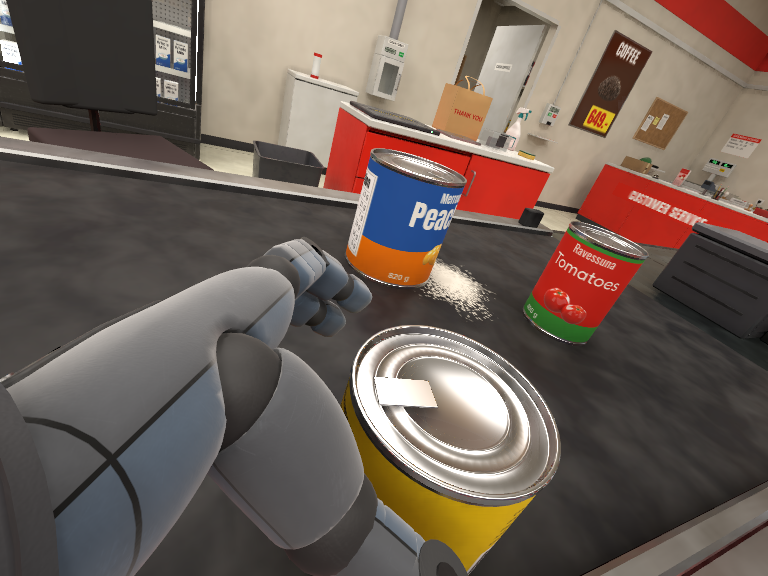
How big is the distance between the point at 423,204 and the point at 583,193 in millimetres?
6672

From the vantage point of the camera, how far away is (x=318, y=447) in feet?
0.23

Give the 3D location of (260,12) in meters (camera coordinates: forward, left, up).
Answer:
(3.223, 1.088, 2.428)

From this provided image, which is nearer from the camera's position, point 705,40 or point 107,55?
point 107,55

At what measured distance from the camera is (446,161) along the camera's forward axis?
2031 mm

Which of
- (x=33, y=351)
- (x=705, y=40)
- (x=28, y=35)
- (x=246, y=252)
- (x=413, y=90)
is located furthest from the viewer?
(x=705, y=40)

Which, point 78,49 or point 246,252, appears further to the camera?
point 78,49

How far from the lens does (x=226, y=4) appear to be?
311.2 centimetres

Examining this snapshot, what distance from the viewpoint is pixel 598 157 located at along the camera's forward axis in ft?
18.59

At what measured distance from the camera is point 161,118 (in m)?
2.82

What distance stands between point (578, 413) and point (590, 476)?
0.199 ft

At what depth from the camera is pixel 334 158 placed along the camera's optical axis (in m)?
2.21

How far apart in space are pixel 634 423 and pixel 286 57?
4082 millimetres

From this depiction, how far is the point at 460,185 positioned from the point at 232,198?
292 mm

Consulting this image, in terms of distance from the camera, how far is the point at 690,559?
18.3cm

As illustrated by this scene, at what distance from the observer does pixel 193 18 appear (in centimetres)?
257.4

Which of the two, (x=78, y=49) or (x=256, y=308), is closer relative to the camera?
(x=256, y=308)

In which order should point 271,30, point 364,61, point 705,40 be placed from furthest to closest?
point 705,40, point 364,61, point 271,30

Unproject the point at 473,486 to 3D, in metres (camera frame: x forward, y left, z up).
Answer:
(0.118, -0.029, -0.064)

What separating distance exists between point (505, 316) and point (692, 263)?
441 millimetres

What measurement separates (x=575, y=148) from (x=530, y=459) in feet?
20.73

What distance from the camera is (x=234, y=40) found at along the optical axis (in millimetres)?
3265

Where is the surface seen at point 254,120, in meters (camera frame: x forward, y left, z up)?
(3.670, 1.300, 1.681)
